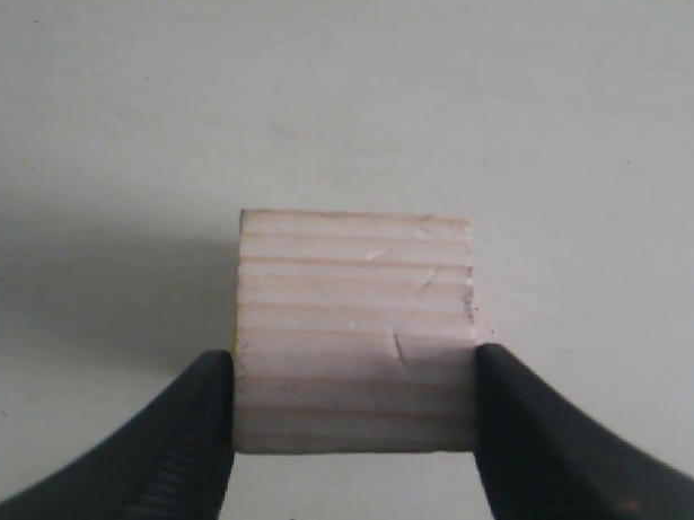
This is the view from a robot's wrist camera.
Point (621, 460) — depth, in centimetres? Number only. 7.6
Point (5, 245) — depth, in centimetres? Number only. 30.5
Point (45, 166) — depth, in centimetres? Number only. 31.0
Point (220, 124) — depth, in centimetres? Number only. 31.6
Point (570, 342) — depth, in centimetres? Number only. 30.9
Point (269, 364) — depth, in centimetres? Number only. 10.6
